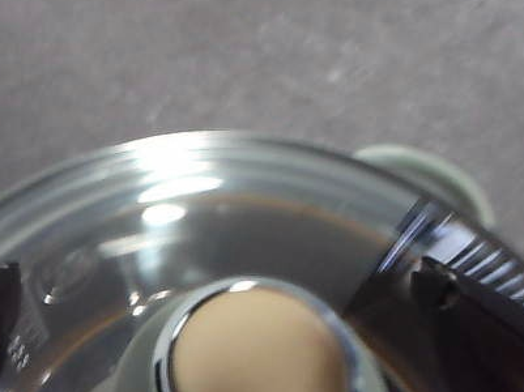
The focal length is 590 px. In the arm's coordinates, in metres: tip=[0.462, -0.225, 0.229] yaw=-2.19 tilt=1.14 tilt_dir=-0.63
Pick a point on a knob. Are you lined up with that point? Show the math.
Knob: at (260, 374)
Where the gripper would land if it went straight down: (218, 310)
Error right in the picture ≈ 0.010 m
Error up in the picture ≈ -0.015 m
Picture right, in the arm's axes = (cos(yaw), sin(yaw)) = (cos(-2.19), sin(-2.19)) = (-0.580, -0.814)
Picture up, in the arm's axes = (-sin(yaw), cos(yaw)) = (0.814, -0.580)
Move = error right · picture right + error up · picture up = 0.010 · (-0.580, -0.814) + (-0.015) · (0.814, -0.580) = (-0.018, 0.001) m
Target = tip + move = (0.462, -0.225) + (-0.018, 0.001) = (0.444, -0.224) m
Length of the move = √((-0.018)² + 0.001²) = 0.018 m
Lined up (within 0.02 m)? 0.018 < 0.02, so yes
